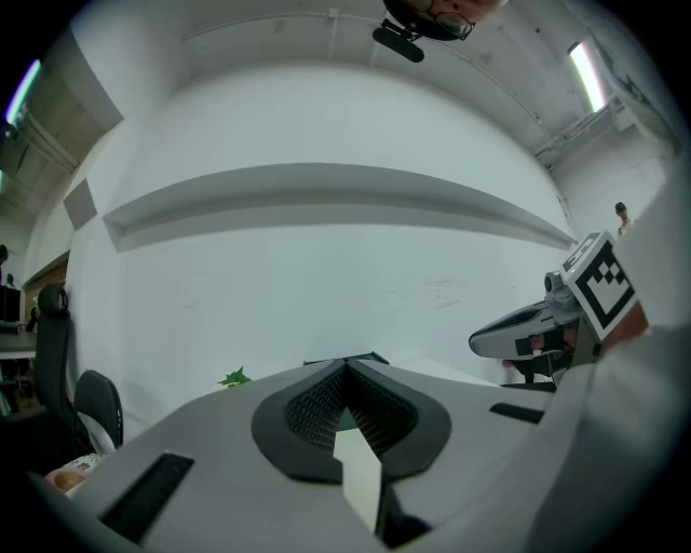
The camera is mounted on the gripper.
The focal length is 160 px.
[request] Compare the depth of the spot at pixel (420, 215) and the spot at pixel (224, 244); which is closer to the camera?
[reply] The spot at pixel (224, 244).
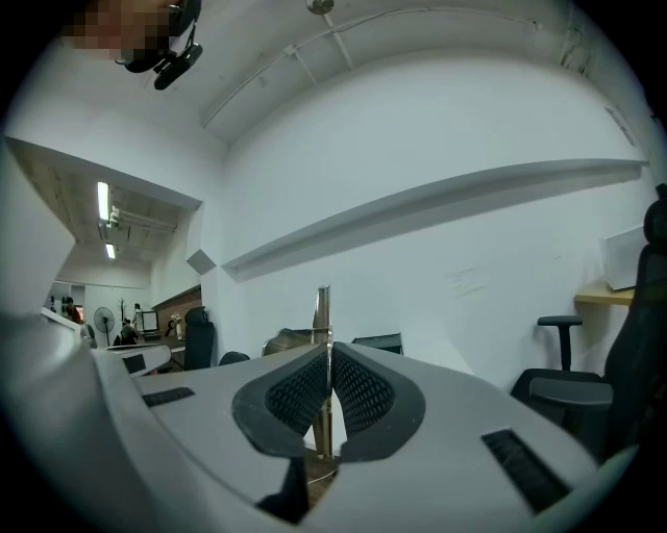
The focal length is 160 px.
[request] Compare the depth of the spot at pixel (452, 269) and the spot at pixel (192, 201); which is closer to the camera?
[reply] The spot at pixel (452, 269).
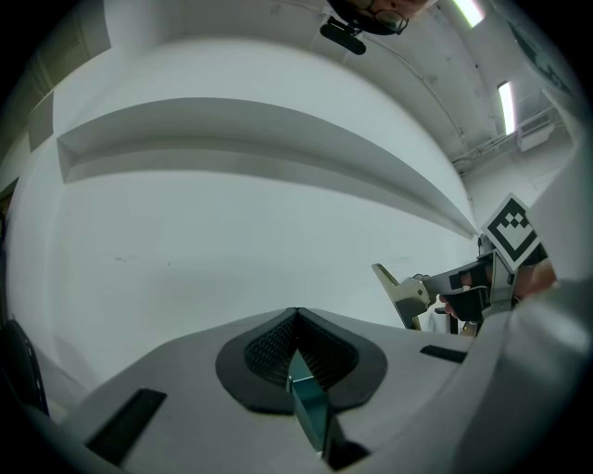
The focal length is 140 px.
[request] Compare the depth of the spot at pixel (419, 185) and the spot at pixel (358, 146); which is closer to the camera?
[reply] The spot at pixel (358, 146).
